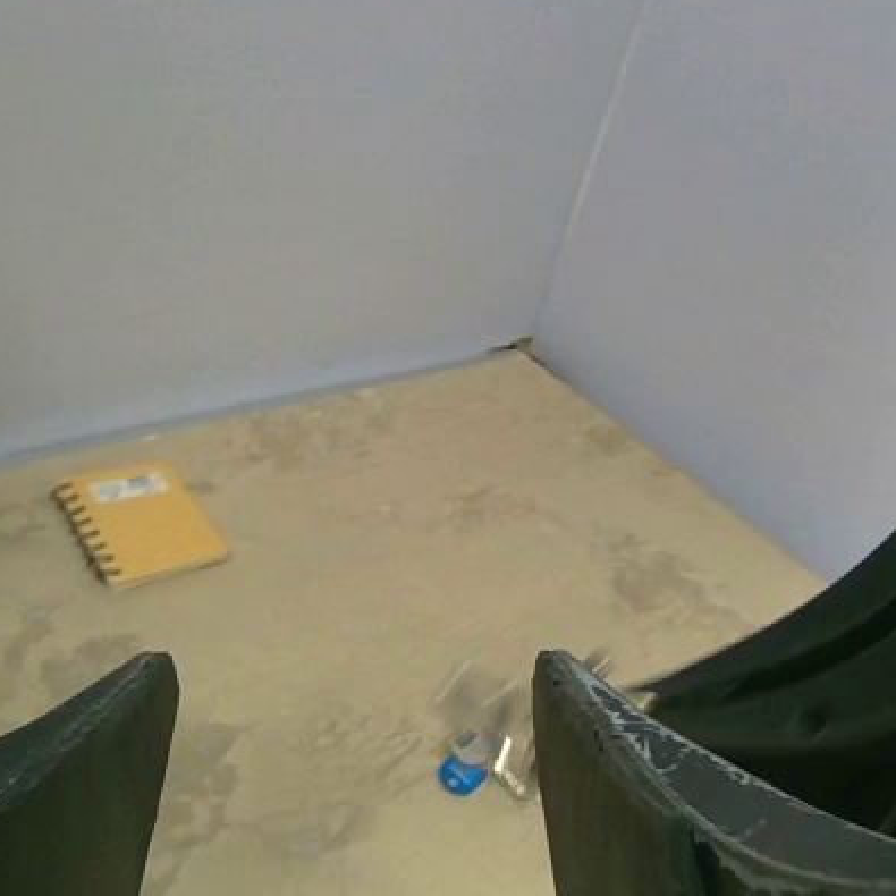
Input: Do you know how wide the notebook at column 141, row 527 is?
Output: 82 millimeters
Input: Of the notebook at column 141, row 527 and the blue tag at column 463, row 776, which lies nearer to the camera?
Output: The blue tag
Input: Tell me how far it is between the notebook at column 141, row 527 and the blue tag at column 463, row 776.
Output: 262 millimeters
